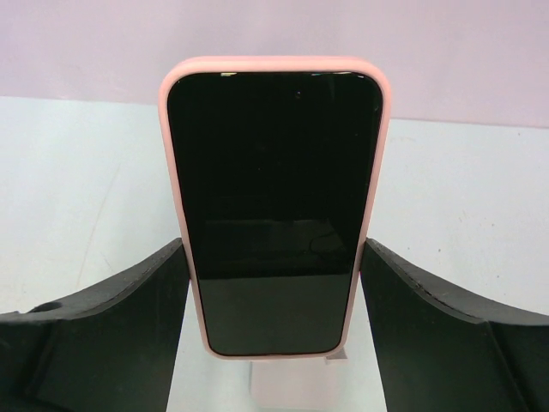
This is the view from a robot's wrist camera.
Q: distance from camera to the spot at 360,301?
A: 29.8 cm
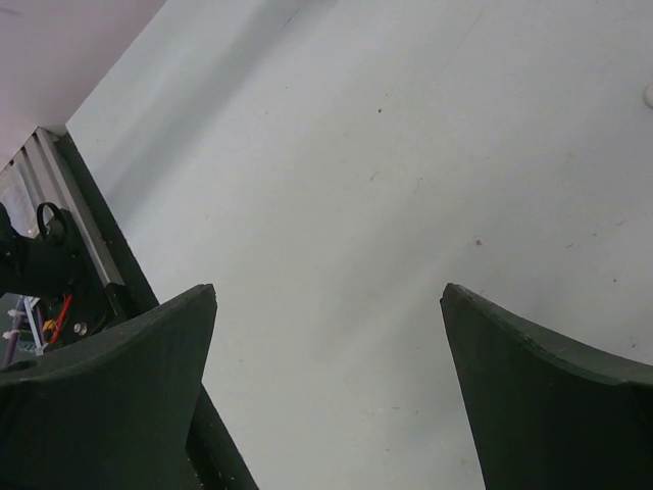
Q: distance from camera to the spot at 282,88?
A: 42.2 cm
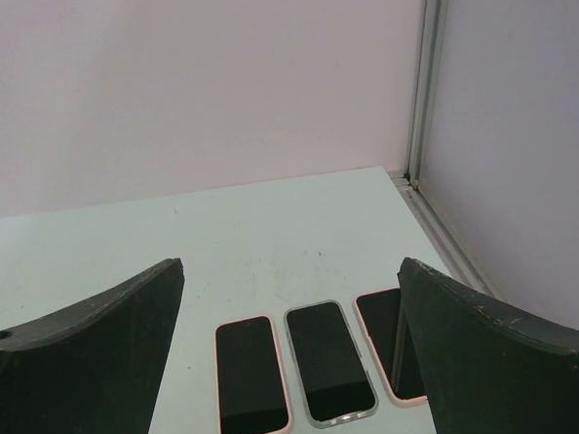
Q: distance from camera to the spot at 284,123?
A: 68.9 cm
